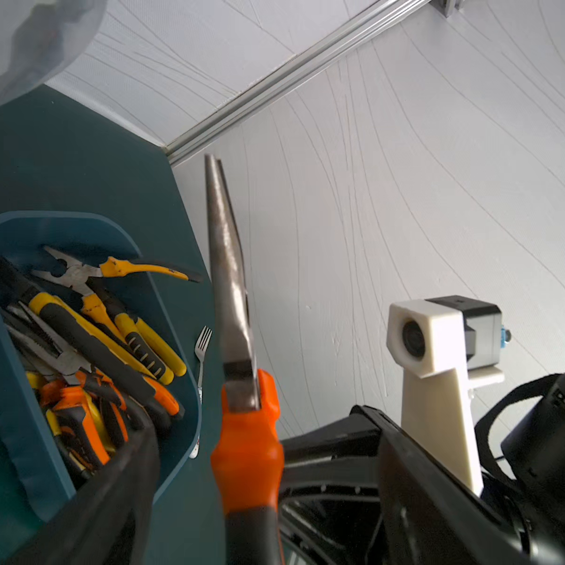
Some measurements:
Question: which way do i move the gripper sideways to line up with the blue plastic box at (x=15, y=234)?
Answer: left

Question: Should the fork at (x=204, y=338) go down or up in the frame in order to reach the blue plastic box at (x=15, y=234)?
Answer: up

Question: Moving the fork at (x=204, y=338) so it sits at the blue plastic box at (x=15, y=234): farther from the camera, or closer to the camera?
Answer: closer

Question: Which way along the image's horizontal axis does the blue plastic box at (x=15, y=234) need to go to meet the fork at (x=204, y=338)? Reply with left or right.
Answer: right

